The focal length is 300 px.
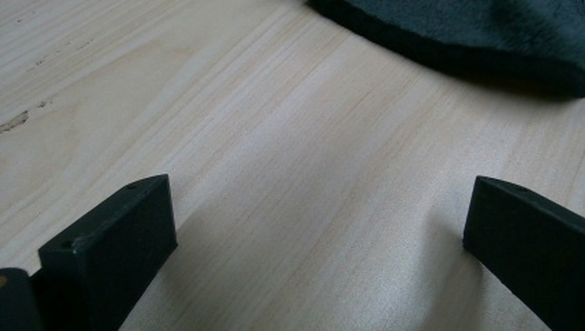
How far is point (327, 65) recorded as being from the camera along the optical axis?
133 mm

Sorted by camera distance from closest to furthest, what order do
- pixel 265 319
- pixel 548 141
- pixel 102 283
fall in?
pixel 102 283 → pixel 265 319 → pixel 548 141

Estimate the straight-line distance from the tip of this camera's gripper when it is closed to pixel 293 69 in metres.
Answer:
0.05

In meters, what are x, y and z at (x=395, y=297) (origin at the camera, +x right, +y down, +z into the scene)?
(0.031, 0.040, 0.090)

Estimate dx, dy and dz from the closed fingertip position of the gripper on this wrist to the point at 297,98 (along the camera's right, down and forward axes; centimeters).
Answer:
(-0.8, -3.5, 1.1)

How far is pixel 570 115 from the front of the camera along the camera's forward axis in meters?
0.12

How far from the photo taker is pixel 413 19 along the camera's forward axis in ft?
0.44

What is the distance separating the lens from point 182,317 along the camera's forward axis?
0.09 metres

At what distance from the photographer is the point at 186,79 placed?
12.9 centimetres

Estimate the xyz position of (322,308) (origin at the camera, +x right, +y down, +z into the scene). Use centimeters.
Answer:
(0.9, 4.3, 8.9)

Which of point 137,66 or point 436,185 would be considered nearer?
point 436,185

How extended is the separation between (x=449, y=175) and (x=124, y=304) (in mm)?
107

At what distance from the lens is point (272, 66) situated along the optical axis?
5.20 inches

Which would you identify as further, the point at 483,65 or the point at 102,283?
the point at 483,65

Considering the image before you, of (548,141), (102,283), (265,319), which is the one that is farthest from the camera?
(548,141)

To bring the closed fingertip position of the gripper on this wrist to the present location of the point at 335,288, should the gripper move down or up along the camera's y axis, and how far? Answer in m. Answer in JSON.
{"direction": "down", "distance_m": 0.030}

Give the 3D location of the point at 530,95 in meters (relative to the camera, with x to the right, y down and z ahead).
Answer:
(0.100, -0.029, 0.125)

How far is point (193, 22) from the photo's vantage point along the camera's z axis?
0.14 metres

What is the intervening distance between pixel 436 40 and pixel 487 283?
9.8cm

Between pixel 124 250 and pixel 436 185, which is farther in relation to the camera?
pixel 436 185

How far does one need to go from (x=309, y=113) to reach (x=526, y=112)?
0.09 m

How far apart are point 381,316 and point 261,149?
0.224ft

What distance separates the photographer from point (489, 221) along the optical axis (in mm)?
78

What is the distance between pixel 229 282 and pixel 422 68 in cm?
11.8

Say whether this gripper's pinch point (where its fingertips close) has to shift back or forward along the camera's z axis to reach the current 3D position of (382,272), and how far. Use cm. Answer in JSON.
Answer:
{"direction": "back", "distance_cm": 2.0}

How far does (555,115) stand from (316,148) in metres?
0.10

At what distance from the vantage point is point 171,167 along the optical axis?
0.11 m
